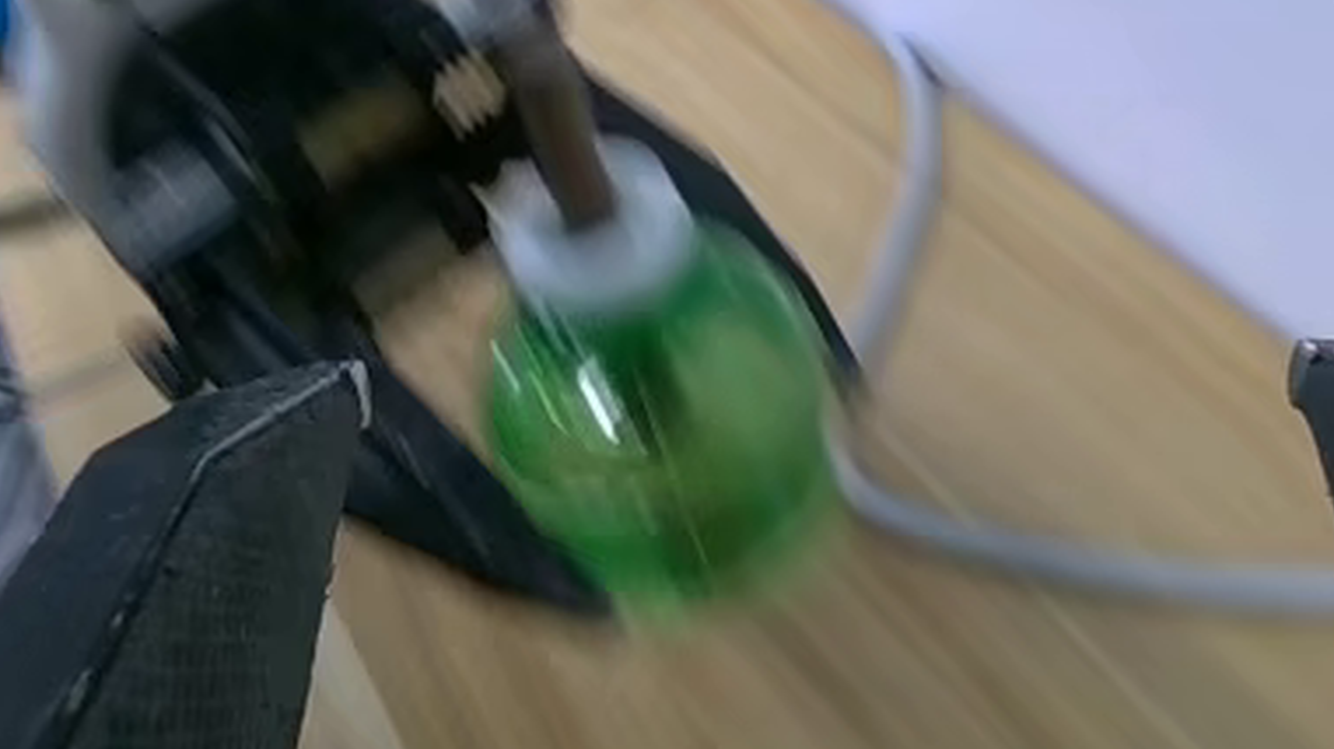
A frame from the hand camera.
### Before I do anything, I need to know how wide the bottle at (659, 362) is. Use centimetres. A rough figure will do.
Maybe 6 centimetres.

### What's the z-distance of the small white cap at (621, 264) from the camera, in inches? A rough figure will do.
6 inches from the camera.

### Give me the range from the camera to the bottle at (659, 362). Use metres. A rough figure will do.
Close to 0.16 metres.

